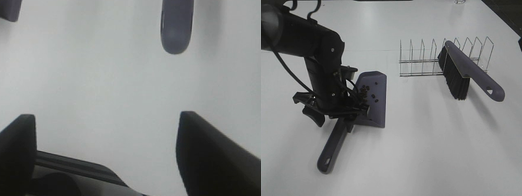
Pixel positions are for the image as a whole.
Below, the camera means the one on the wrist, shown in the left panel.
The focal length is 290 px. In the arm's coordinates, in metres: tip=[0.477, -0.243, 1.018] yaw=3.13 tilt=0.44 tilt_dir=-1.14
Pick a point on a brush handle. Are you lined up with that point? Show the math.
Brush handle: pixel (178, 3)
Spot straight below the gripper: (140, 88)
Gap right in the image ≈ 0.040 m
Gap up in the image ≈ 0.085 m
Image right, in the arm's axes = (cos(yaw), sin(yaw)) = (cos(3.13), sin(3.13)) = (-1.000, 0.012)
Image up, in the arm's axes = (-sin(yaw), cos(yaw)) = (-0.012, -1.000)
Move = gap right × image right + gap up × image up = 0.040 × (-1.000, 0.012) + 0.085 × (-0.012, -1.000) = (-0.041, -0.085) m
New position = tip + move = (0.477, -0.243) + (-0.041, -0.085) = (0.436, -0.328) m
Length of the move = √((-0.041)² + (-0.085)²) = 0.094 m
Lined up (within 0.02 m)? 0.094 ≥ 0.02, so no
